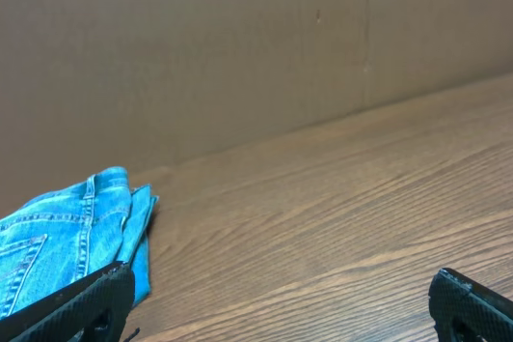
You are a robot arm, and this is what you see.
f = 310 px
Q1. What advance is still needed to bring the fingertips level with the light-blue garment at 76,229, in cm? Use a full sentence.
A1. Only counting the approach direction, the light-blue garment at 76,229 is forward of the fingertip plane by 22.7 centimeters.

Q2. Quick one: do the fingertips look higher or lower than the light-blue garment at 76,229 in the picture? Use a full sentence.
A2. In the picture, the fingertips appear lower than the light-blue garment at 76,229.

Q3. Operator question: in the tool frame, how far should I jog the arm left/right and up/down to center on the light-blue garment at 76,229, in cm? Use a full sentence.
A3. The alignment correction needed for the light-blue garment at 76,229 in the gripper's frame is 24.6 centimeters left and 15.3 centimeters down.

